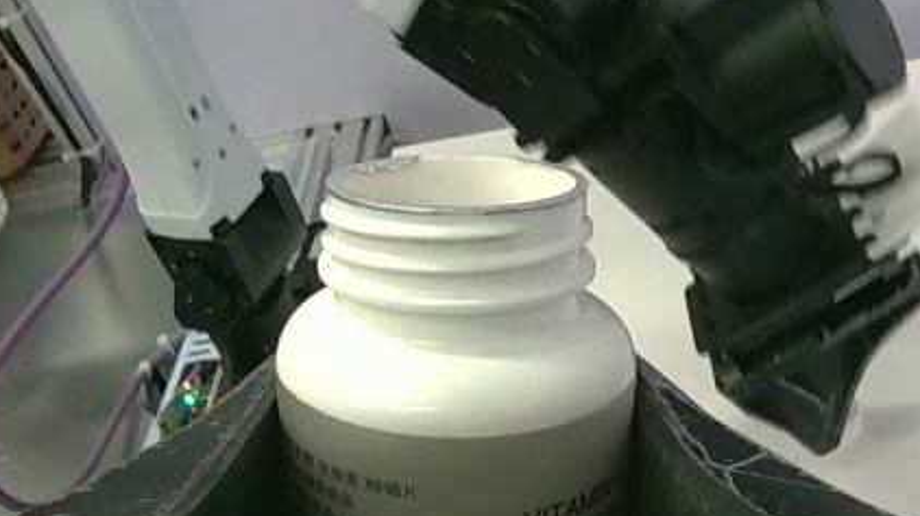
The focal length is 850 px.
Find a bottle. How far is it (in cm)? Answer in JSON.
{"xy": [458, 377], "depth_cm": 9.8}
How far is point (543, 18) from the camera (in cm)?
29.3
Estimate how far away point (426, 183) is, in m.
0.12
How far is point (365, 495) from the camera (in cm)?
10.2
